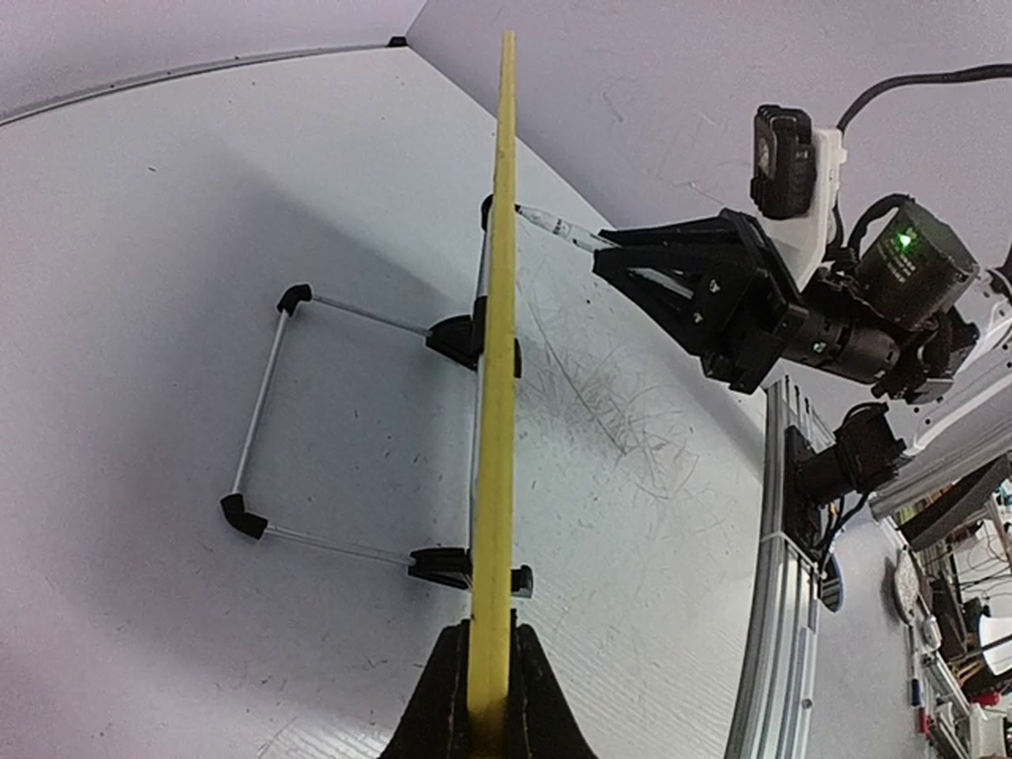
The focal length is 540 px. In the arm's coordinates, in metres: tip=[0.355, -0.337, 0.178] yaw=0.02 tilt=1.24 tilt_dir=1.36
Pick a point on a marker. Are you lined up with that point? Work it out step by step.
Marker: pixel (595, 241)
Where the gripper would land, going straight down: (286, 694)
Gap right in the image: about 0.079 m
Gap up in the image: about 0.213 m
Image right, in the arm's axes = (cos(yaw), sin(yaw)) = (cos(0.02), sin(0.02)) = (1.000, 0.020)
Image up, in the arm's axes = (-sin(yaw), cos(yaw)) = (-0.020, 1.000)
Move = gap right * image right + gap up * image up = 0.079 * (1.000, 0.020) + 0.213 * (-0.020, 1.000) = (0.075, 0.215) m
New position = tip + move = (0.355, -0.337) + (0.075, 0.215) = (0.430, -0.122) m
Length of the move = sqrt(0.075^2 + 0.215^2) = 0.228 m
Lined up (within 0.02 m)? 0.228 >= 0.02, so no
